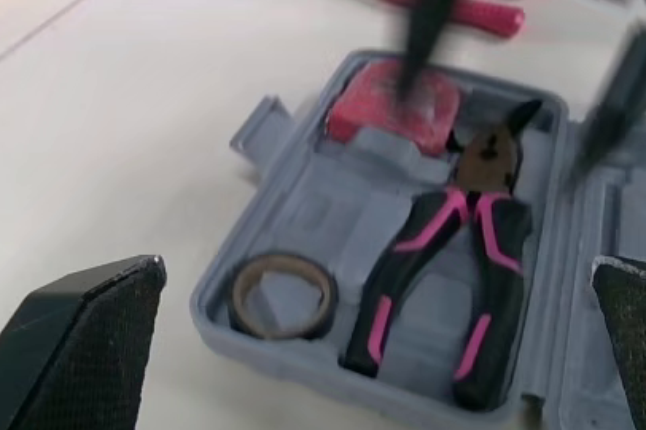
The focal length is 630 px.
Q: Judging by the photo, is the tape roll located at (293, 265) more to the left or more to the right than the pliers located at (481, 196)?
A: Left
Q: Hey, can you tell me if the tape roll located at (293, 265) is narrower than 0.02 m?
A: Nope
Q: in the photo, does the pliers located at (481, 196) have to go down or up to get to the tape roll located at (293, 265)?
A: Down
